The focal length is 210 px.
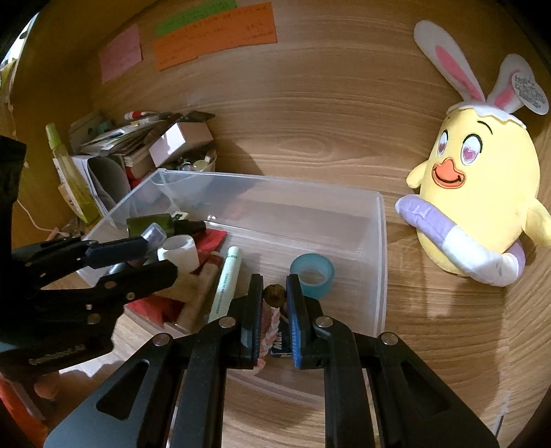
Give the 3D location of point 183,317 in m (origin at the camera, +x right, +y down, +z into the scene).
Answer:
(-0.075, 0.075, 0.159)

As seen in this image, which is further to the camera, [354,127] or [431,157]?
[354,127]

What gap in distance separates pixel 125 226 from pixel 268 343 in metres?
0.193

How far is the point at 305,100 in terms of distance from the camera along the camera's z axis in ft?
0.767

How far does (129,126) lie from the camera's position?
0.736 ft

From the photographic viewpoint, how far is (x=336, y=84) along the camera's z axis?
206 mm

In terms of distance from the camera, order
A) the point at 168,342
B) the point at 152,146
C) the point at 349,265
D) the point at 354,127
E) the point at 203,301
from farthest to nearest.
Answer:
1. the point at 152,146
2. the point at 354,127
3. the point at 349,265
4. the point at 203,301
5. the point at 168,342

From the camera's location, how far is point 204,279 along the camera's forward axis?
0.186 meters

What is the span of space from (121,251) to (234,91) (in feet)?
0.816

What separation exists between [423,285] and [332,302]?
0.331 feet

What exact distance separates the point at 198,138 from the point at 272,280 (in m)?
0.220

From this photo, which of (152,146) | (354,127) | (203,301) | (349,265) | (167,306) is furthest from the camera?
(152,146)

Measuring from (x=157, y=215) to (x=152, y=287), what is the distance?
11.8cm

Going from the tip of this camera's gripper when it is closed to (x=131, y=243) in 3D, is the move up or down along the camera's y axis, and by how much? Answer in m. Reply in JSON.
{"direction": "up", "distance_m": 0.025}

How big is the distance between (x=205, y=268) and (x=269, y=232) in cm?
8.4

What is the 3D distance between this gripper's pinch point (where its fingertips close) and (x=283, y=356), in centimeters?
6.3

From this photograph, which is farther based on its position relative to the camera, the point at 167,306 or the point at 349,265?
the point at 349,265

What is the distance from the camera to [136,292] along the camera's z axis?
0.099 m

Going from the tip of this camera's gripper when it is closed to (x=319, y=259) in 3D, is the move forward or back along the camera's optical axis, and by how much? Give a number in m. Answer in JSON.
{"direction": "forward", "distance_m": 0.058}

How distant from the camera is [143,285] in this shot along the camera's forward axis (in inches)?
4.13

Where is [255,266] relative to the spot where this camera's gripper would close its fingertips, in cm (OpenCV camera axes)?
(-1.8, 0.1, 8.4)

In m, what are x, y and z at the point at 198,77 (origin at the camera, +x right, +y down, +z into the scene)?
(-0.108, -0.226, 0.243)

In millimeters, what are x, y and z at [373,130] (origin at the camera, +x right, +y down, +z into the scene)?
(131, -127, 230)

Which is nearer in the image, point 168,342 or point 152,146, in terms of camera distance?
point 168,342

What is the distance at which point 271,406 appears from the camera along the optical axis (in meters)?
0.116

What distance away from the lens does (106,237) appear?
176 millimetres

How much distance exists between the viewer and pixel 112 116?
32.4cm
